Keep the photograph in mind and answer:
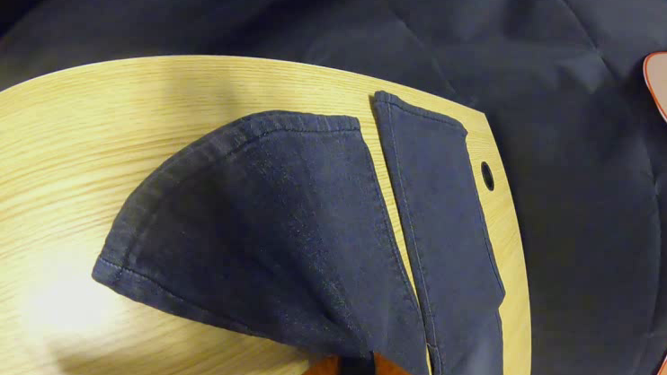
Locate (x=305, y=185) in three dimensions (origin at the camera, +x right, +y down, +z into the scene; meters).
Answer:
(-0.019, -0.002, 0.191)

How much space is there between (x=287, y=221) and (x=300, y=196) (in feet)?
0.073

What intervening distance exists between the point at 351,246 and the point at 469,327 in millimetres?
236

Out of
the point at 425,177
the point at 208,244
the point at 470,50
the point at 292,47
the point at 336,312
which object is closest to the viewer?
the point at 208,244

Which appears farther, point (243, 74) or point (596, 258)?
point (596, 258)

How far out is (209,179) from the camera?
0.486 feet

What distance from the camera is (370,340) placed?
187 mm

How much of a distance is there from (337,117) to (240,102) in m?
0.084

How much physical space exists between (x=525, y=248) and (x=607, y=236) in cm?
22.0

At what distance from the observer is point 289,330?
0.485ft

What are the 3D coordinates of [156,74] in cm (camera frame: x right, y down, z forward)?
(-11.6, -9.1, 15.0)

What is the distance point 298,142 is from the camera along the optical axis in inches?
7.83

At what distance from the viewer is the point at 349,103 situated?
271 mm

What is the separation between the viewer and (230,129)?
0.166 metres

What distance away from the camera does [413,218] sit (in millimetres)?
277

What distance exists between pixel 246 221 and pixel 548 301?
0.730 metres

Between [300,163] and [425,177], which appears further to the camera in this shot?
[425,177]

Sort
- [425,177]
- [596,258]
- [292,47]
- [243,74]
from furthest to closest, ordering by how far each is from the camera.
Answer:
[292,47], [596,258], [425,177], [243,74]

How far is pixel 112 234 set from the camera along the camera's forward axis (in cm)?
10.6

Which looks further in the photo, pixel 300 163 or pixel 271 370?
pixel 300 163

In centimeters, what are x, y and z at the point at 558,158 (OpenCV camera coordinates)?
(48.6, -10.1, 49.2)

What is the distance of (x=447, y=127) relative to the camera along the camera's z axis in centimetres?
39.4

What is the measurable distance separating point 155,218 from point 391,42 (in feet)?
2.338
